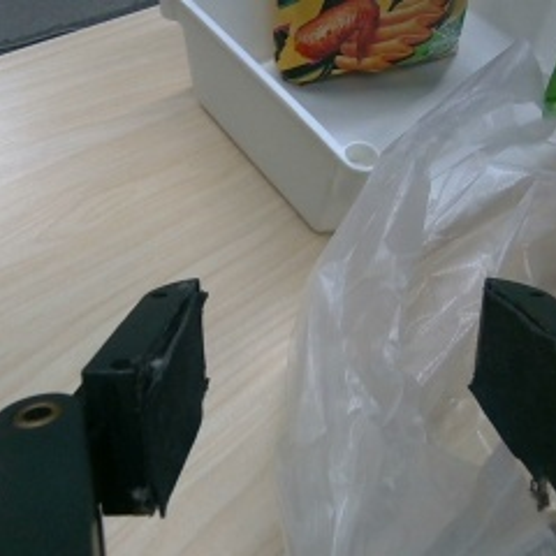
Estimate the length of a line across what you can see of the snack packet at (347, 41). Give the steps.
Actual span ≈ 13.5 cm
Endpoints: (276, 41), (457, 41)
Span in pixels = 457 - 276 = 181 px
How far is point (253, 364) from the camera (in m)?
0.255
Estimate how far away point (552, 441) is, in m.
0.073
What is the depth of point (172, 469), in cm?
7.9
